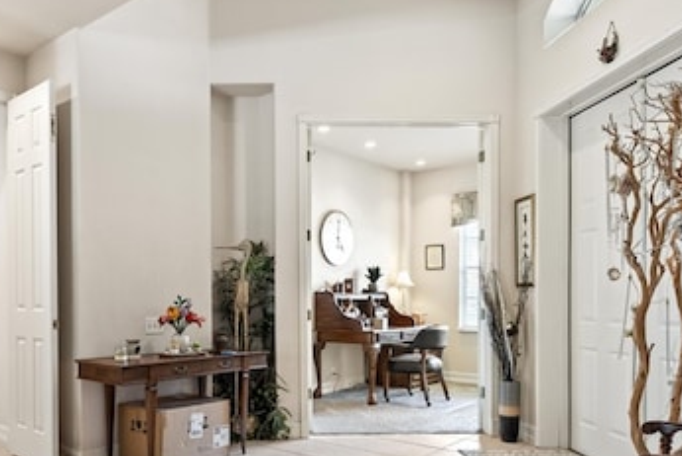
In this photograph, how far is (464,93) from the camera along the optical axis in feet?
17.4

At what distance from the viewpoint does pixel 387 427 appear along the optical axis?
5.31 meters

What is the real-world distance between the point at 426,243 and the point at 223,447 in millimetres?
5384

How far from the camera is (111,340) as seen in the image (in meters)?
4.05

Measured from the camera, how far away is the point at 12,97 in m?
4.39

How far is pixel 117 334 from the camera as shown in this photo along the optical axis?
4090mm

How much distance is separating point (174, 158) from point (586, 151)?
293 centimetres

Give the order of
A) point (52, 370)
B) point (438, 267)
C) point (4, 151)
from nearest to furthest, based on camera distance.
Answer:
point (52, 370)
point (4, 151)
point (438, 267)

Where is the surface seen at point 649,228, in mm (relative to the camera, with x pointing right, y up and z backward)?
(1587, -23, -3534)

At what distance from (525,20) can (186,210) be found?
3.02m

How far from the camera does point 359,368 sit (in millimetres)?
7842

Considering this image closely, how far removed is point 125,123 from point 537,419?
3698 millimetres

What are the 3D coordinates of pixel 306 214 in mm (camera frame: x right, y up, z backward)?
(-296, 97, -5007)

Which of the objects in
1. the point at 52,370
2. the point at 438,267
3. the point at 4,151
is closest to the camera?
the point at 52,370

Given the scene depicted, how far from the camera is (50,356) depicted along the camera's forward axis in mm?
3724

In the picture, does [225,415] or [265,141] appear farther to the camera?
[265,141]

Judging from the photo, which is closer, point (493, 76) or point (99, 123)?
point (99, 123)

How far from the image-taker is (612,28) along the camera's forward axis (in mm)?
4224

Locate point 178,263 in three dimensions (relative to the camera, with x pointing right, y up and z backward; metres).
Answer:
(-1.22, -0.27, -4.50)

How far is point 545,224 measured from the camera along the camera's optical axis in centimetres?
484

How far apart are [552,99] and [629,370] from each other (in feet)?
6.39

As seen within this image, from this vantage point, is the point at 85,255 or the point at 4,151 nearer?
the point at 85,255

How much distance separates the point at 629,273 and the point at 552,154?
1132mm
